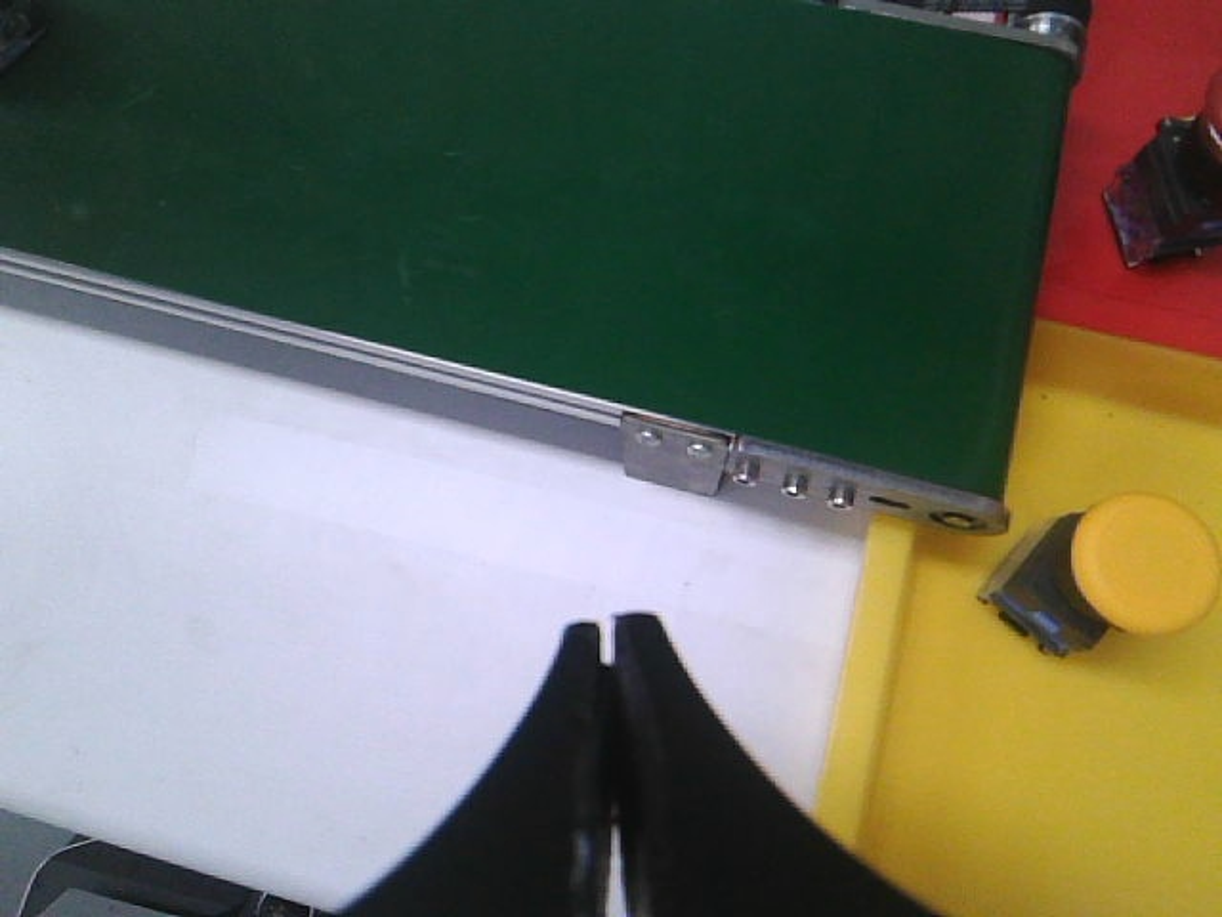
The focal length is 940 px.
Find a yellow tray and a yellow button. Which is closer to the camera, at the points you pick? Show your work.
Yellow tray: at (1007, 778), depth ≈ 30.7 cm
Yellow button: at (1142, 554), depth ≈ 25.2 cm
Compare the depths: 25.2 < 30.7
Closer to the camera: yellow button
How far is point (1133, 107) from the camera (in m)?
0.377
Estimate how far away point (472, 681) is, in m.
0.325
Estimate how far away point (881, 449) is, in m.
0.271
